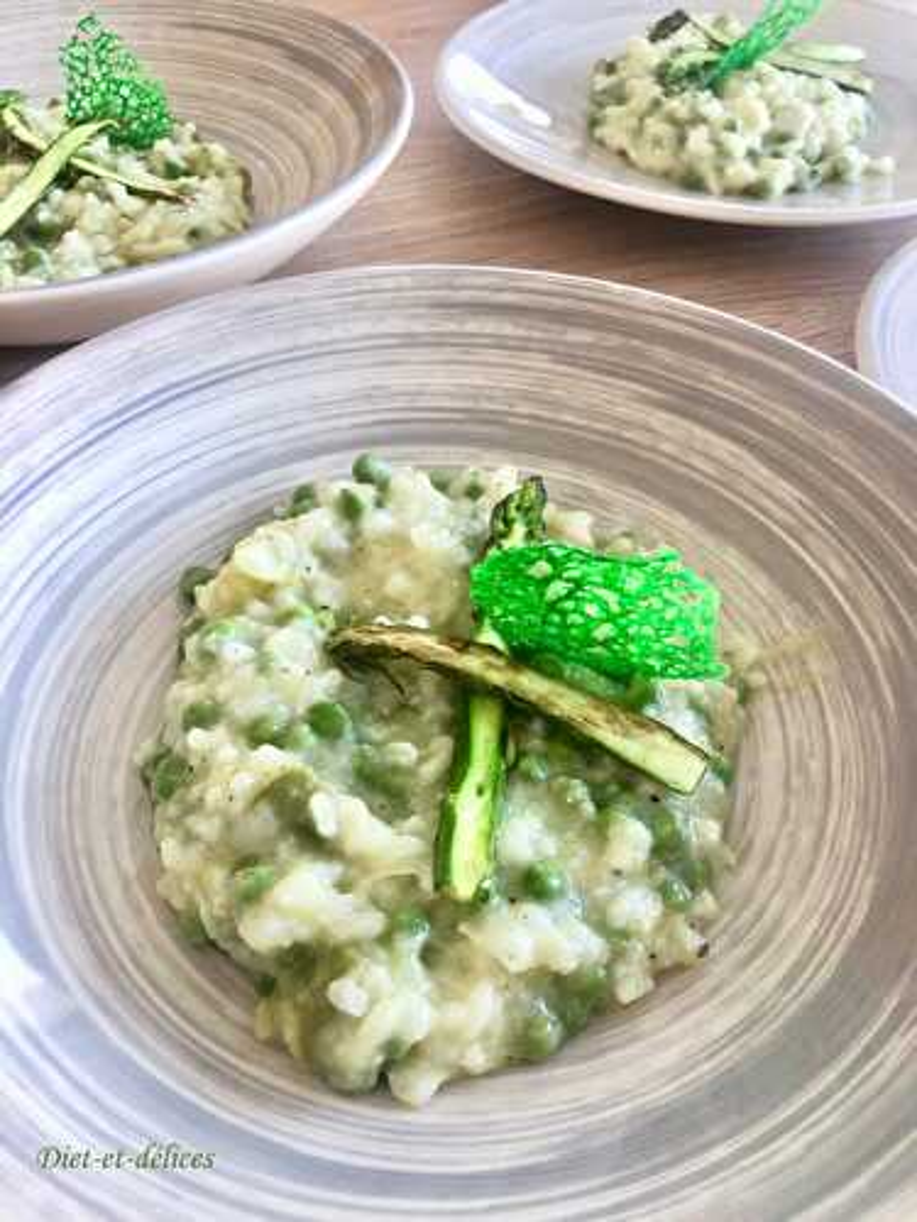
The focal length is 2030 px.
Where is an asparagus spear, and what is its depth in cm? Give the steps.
Location: (482, 731)
Endpoints: (458, 898), (526, 482)
Span in pixels = √((526 - 458)² + (898 - 482)²) = 422 px
True span ≈ 8.7 cm
Distance = focal length × true span / span in pixels = 2030 × 8.7 / 422 = 41.9 cm
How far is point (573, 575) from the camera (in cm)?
43.5
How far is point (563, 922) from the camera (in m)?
0.414
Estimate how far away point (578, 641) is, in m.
0.438
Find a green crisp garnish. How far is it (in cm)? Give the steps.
Location: (602, 609)
Endpoints: (473, 582), (715, 634)
Span in pixels = √((715 - 473)² + (634 - 582)²) = 248 px
True span ≈ 5.3 cm
Distance = focal length × true span / span in pixels = 2030 × 5.3 / 248 = 43.4 cm
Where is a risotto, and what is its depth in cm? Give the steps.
Location: (372, 790)
Endpoints: (235, 546), (573, 1030)
Span in pixels = √((573 - 235)² + (1030 - 546)²) = 590 px
True span ≈ 12.4 cm
Distance = focal length × true span / span in pixels = 2030 × 12.4 / 590 = 42.7 cm
